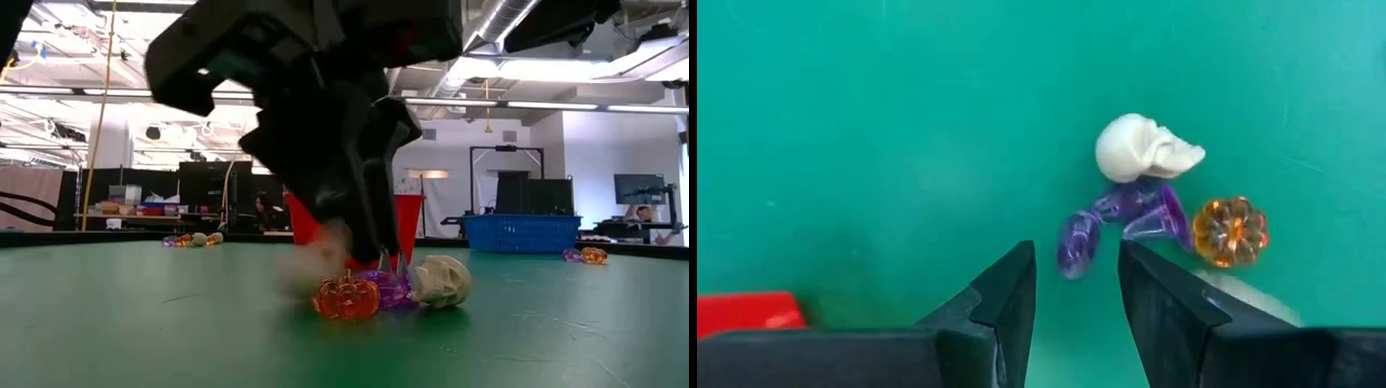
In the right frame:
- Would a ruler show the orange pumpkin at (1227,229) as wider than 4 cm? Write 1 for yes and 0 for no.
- 0
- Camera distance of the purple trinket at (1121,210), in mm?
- Approximately 118 mm.
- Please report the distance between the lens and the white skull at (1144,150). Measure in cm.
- Approximately 10.8 cm.
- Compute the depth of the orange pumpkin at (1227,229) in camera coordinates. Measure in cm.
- Approximately 11.2 cm.
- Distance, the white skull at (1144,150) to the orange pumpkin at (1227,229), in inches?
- Approximately 1.5 in.
